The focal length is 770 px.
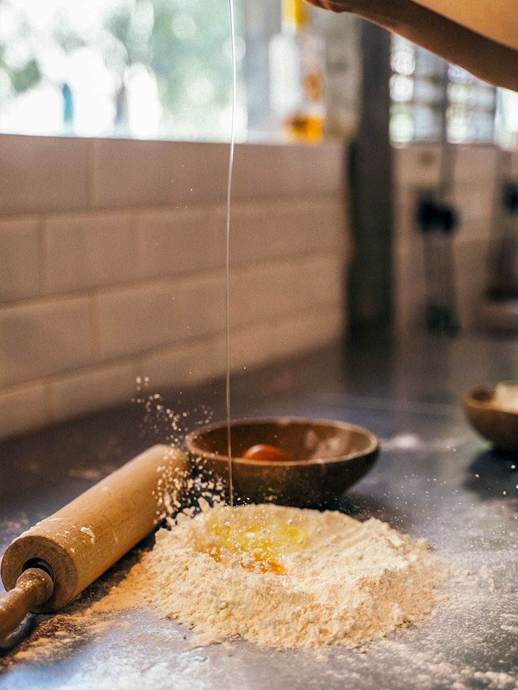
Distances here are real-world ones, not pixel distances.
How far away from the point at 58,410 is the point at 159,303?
28cm

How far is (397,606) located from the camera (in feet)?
1.88

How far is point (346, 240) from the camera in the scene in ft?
6.46

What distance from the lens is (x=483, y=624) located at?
56 cm

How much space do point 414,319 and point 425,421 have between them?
109 centimetres

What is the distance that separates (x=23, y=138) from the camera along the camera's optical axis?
42.8 inches

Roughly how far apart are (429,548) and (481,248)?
6.84 feet

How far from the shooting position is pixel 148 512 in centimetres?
72

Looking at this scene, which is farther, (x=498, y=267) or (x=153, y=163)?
(x=498, y=267)

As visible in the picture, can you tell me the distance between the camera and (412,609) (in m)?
0.58

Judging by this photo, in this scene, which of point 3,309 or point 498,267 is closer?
point 3,309

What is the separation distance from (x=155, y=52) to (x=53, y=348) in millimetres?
723

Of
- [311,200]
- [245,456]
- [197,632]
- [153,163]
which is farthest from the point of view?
[311,200]

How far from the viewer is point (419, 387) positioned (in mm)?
1396

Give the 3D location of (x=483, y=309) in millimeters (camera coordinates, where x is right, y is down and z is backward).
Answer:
(723, -116, -2480)

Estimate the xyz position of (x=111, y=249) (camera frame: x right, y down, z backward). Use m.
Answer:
(-0.24, -0.16, -1.27)

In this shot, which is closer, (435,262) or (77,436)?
(77,436)

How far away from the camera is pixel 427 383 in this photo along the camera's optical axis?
1423 millimetres

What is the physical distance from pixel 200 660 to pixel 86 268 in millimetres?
814

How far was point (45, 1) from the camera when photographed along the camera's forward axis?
123 centimetres

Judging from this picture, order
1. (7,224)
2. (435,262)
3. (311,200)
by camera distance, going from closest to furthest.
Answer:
1. (7,224)
2. (311,200)
3. (435,262)

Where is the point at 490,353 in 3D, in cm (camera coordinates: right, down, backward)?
(52, 2, -173)

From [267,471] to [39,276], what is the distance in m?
0.57
